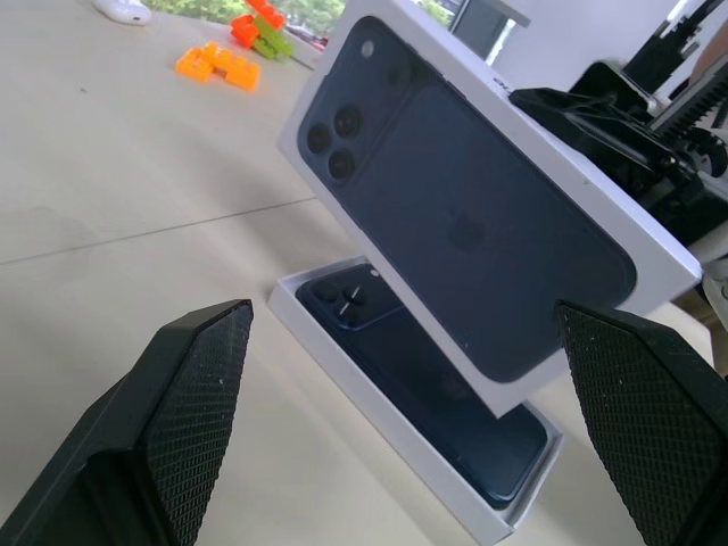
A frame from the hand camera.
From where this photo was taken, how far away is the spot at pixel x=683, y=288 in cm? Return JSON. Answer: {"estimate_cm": 13.8}
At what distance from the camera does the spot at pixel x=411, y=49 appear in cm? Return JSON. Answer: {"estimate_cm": 17.7}
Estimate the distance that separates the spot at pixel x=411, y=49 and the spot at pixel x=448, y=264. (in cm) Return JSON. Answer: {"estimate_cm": 8.8}
